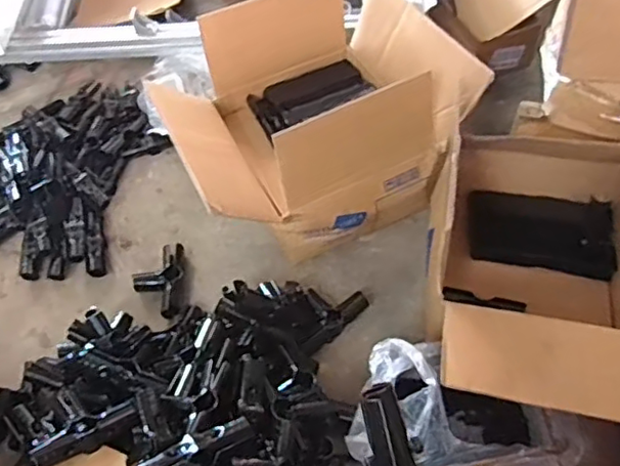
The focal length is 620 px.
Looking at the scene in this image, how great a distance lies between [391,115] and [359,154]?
7.5 centimetres

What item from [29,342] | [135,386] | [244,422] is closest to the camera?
[244,422]

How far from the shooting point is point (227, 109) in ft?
3.752

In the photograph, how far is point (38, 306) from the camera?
1.013 metres

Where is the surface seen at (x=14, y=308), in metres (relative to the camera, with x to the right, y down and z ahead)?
(-0.499, 0.130, 1.014)

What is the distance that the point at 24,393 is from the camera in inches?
33.92

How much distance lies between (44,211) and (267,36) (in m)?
0.504

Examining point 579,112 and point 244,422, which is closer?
point 244,422

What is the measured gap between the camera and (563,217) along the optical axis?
1040 millimetres

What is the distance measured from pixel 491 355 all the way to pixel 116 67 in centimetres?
105.0

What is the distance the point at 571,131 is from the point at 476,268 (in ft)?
0.832

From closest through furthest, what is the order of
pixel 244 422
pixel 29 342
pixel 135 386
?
pixel 244 422 → pixel 135 386 → pixel 29 342

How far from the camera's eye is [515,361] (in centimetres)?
77.8

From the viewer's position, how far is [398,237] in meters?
1.110

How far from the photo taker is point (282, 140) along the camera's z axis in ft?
2.984

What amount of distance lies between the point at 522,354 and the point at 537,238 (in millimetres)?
306

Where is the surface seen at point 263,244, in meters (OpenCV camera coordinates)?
(-0.083, 0.024, 1.072)

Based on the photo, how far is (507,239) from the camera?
3.400 feet

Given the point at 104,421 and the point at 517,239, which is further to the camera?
the point at 517,239

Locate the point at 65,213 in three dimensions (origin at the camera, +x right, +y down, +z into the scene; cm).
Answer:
(-43.4, -3.0, 108.7)

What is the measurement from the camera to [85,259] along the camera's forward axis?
103.6 centimetres

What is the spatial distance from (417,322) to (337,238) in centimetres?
19.3

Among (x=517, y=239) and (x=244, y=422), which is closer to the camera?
(x=244, y=422)
